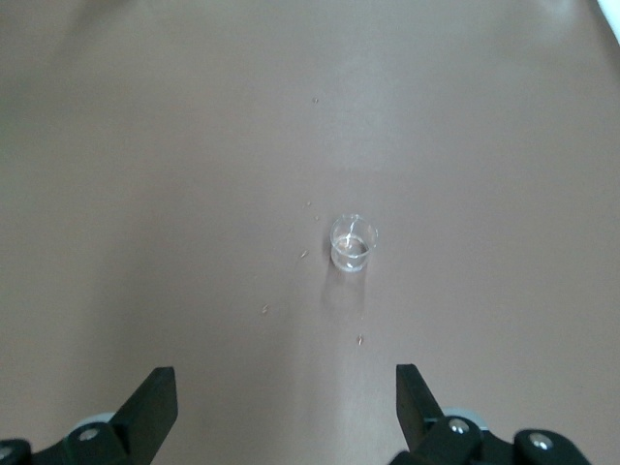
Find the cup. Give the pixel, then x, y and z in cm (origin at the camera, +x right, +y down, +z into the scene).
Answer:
(354, 243), at (5.1, 1.2, 46.0)

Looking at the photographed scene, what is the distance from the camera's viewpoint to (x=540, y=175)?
49.5 centimetres

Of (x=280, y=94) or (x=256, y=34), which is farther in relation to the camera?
(x=256, y=34)

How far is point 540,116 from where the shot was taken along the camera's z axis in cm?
53.5

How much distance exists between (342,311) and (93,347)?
0.281 metres

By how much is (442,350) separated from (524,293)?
12.2cm

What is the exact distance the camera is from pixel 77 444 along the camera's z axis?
98 millimetres

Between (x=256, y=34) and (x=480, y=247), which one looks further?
(x=256, y=34)

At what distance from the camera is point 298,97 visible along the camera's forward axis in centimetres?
55.5

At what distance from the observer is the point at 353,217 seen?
474mm

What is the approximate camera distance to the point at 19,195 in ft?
1.618

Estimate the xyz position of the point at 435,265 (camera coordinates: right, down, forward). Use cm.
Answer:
(14.7, 3.8, 44.6)

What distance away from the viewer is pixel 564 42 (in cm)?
59.3

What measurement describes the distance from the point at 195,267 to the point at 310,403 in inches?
8.01

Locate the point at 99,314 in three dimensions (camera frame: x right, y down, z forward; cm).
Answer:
(-24.5, 9.3, 42.9)

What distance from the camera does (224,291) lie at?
0.438m

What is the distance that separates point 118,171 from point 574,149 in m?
0.625

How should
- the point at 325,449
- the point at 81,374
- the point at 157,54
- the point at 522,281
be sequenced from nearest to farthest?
the point at 325,449, the point at 81,374, the point at 522,281, the point at 157,54
